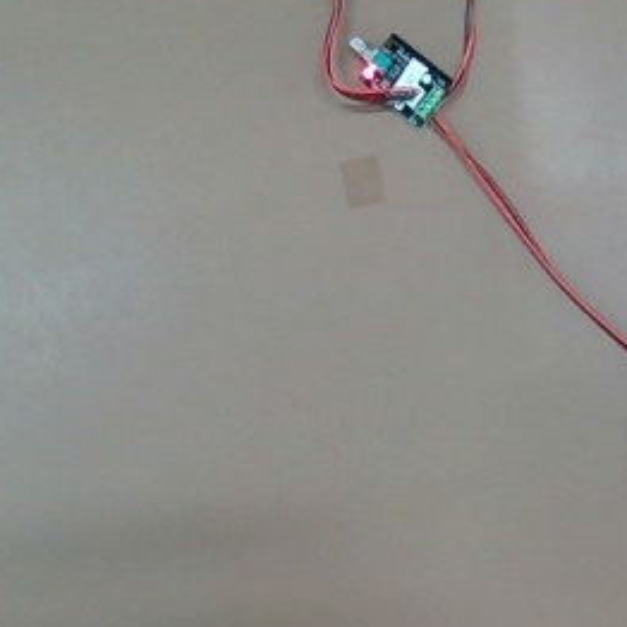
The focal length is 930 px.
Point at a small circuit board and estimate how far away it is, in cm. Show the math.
Position in the image: (393, 65)
Edge pixels: (358, 39), (437, 106)
Size in pixels = √((437 - 358)² + (106 - 39)²) = 104 px
Physical size ≈ 6.3 cm
Distance from the camera = focal length × physical size / size in pixels = 930 × 6.3 / 104 = 56.3 cm
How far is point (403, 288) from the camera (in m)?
0.579
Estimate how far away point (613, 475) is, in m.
0.585
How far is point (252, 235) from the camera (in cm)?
57.9
